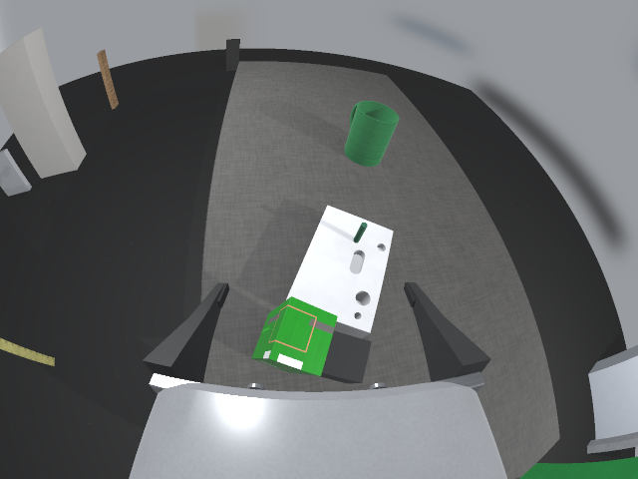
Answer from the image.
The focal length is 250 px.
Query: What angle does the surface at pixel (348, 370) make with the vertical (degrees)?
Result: 90°.
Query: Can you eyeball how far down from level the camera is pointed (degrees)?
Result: 56°.
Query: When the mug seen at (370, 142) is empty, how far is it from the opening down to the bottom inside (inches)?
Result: 4 inches.
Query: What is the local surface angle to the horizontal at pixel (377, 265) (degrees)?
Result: 0°.
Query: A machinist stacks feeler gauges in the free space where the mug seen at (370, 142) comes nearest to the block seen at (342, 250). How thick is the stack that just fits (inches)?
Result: 7 inches.
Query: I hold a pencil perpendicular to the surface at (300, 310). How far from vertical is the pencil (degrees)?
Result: 15°.
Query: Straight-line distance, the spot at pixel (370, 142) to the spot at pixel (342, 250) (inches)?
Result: 9 inches.
